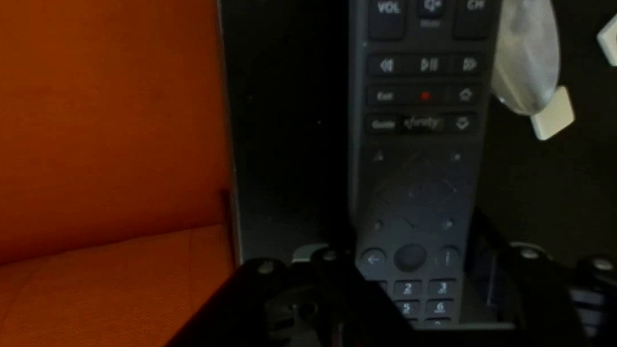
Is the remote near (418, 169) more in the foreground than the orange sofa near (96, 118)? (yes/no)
Yes
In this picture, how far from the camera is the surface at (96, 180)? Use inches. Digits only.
23.1
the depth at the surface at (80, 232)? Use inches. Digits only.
23.9
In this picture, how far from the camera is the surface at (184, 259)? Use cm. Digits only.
57.9
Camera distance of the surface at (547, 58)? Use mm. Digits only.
161
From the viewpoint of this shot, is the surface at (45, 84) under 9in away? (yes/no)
No
